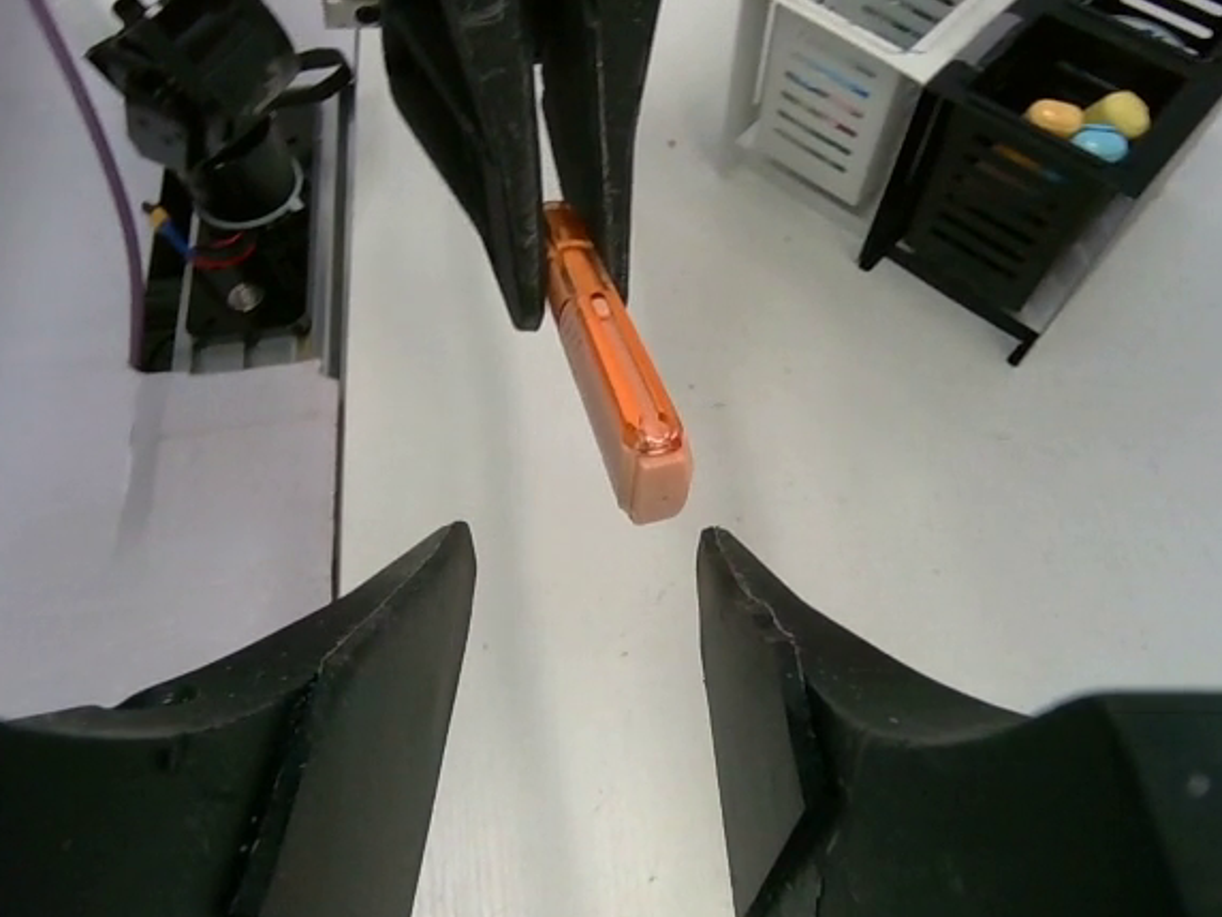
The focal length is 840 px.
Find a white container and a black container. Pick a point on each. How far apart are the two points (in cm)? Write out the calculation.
White container: at (849, 24), depth ≈ 40.4 cm
Black container: at (992, 199), depth ≈ 41.2 cm
Difference across the image ≈ 11.1 cm
Depth difference = 41.2 - 40.4 = 0.8 cm
Distance = sqrt(difference across the image^2 + depth difference^2) = sqrt(11.1^2 + 0.8^2) = 11.1 cm
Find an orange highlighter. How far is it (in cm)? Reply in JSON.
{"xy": [635, 424], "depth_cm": 14.8}
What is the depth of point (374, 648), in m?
0.091
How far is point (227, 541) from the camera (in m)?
0.422
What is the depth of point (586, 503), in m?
0.431
